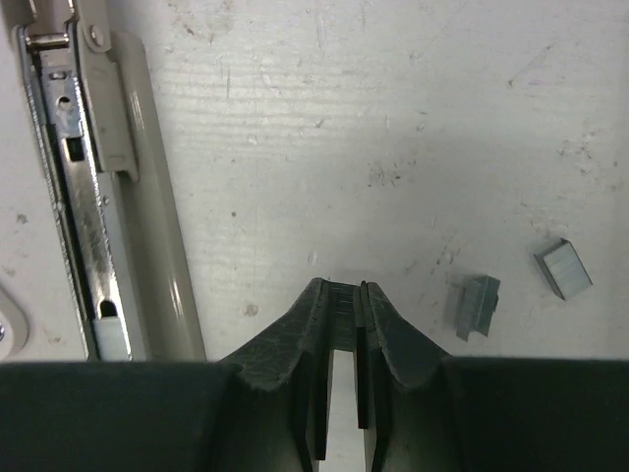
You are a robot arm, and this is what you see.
Prompt: What's the range from the camera to the point at x=243, y=25?
Response: The point at x=243, y=25 lies at roughly 15.2 cm from the camera.

Prompt: Which of the point at x=72, y=346 and the point at x=448, y=27 is at the greater distance from the camera?
Response: Comparing the point at x=448, y=27 and the point at x=72, y=346, the more distant object is the point at x=72, y=346.

Prompt: What's the length of the vector from the point at x=72, y=346 to the point at x=179, y=212?
Response: The straight-line distance between the point at x=72, y=346 and the point at x=179, y=212 is 7.3 cm.

Prompt: Determine whether the point at x=382, y=179 is positioned at a distance of less than 38 cm from the camera.
Response: Yes.

Prompt: The point at x=77, y=224 is it farther from camera than the point at x=179, y=212?
Response: No.

Prompt: distance from the point at x=243, y=25 to the point at x=448, y=27?
Response: As the crow flies, the point at x=243, y=25 to the point at x=448, y=27 is 7.3 cm.

